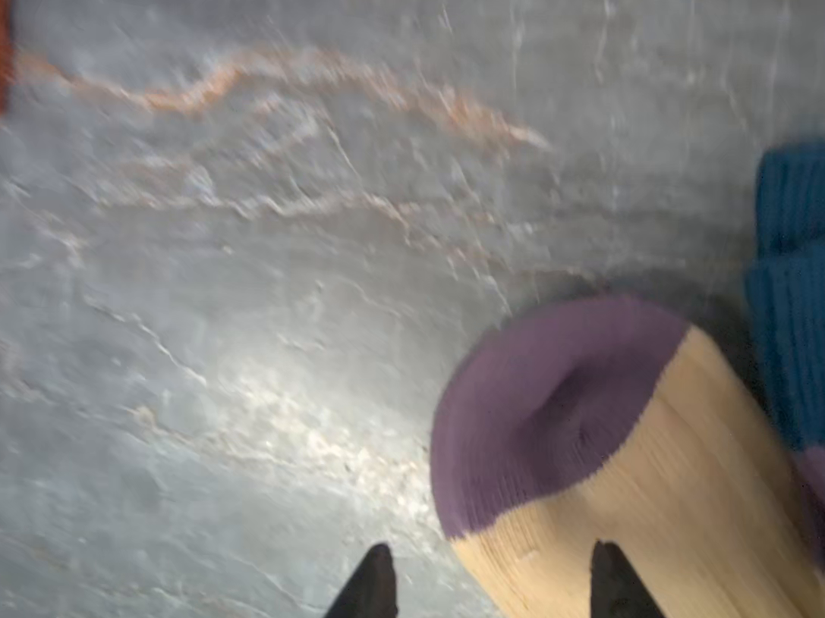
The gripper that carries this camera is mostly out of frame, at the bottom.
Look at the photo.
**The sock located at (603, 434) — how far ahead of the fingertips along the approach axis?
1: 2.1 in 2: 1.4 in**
2

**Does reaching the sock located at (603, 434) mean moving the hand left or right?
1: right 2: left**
1

